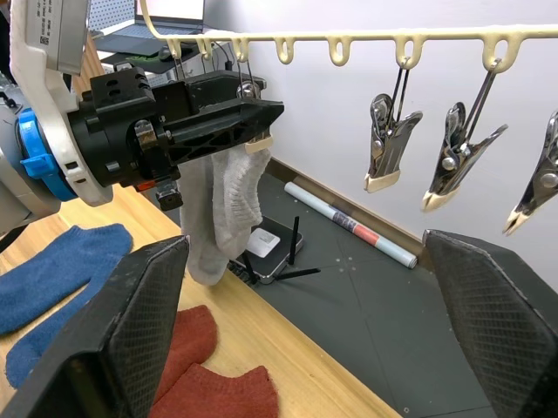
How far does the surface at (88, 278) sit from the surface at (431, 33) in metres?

0.414

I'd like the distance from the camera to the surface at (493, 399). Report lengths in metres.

0.071

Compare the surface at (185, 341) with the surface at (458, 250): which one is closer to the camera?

surface at (458, 250)

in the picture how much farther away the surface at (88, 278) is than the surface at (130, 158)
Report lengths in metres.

0.228

